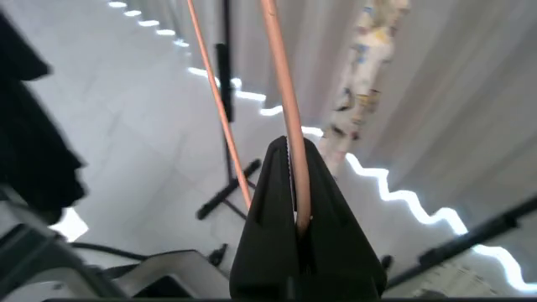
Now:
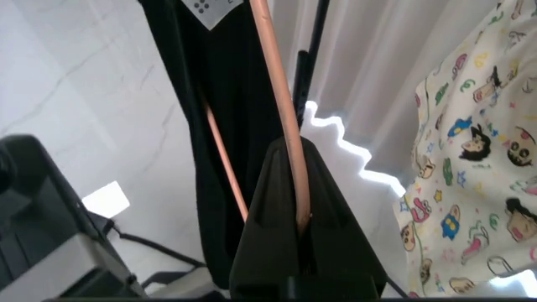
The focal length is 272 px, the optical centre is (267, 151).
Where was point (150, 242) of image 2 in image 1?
[100, 246]
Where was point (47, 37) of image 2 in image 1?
out of view
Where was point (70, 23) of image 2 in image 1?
out of view
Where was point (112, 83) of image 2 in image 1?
[49, 95]
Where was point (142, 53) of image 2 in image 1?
[80, 63]
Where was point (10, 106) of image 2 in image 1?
out of view
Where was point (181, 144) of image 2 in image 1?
[127, 149]
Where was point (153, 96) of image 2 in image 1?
[94, 104]
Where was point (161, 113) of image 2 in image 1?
[104, 121]
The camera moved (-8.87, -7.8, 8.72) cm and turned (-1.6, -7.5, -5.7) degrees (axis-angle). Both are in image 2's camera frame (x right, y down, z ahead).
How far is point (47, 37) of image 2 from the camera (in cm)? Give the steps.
Match in image 1: out of view, so can't triangulate
Depth ≈ 178.5 cm
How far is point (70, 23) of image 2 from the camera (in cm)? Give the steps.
Match in image 1: out of view, so can't triangulate
Depth ≈ 186.2 cm
